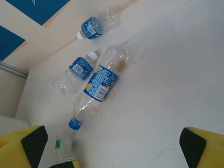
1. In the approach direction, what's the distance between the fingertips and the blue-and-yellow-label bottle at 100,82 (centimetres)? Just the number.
22.1
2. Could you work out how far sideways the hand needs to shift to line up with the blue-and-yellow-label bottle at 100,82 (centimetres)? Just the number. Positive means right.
-2.9
